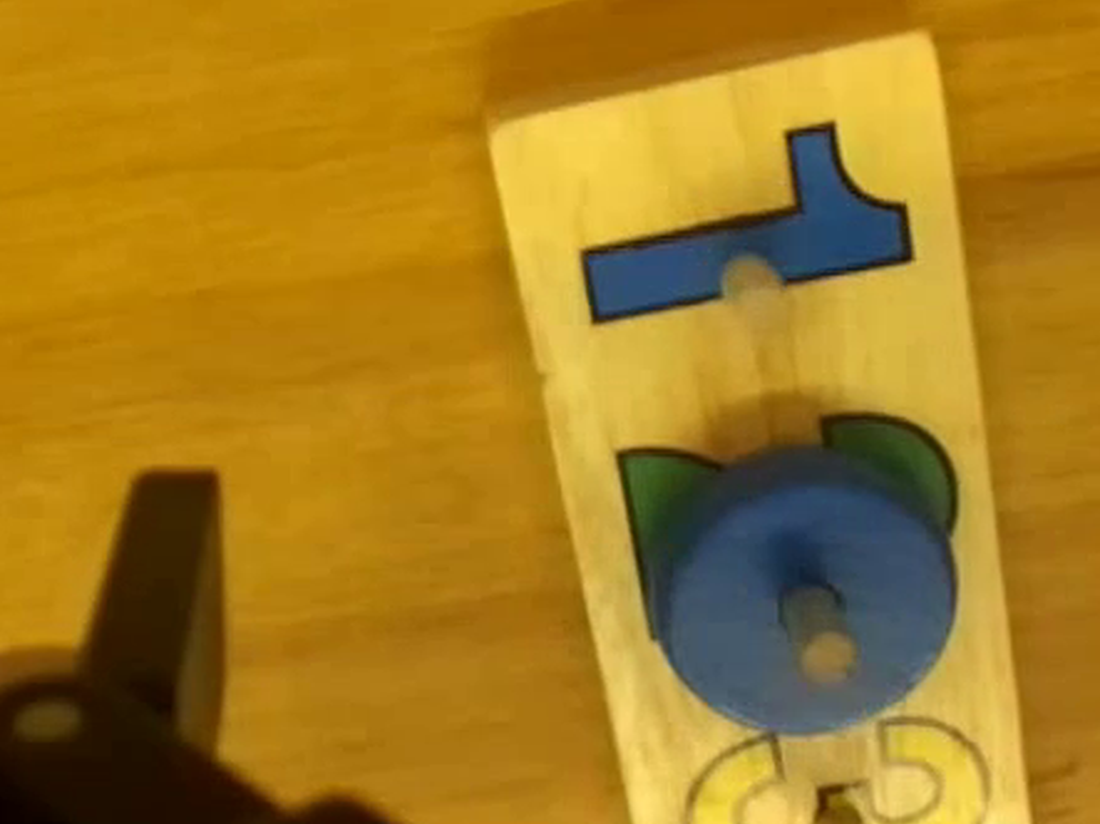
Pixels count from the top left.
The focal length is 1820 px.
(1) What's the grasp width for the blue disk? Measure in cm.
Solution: It measures about 3.7 cm.
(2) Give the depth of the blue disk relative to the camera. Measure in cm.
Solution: 21.9 cm from the camera.
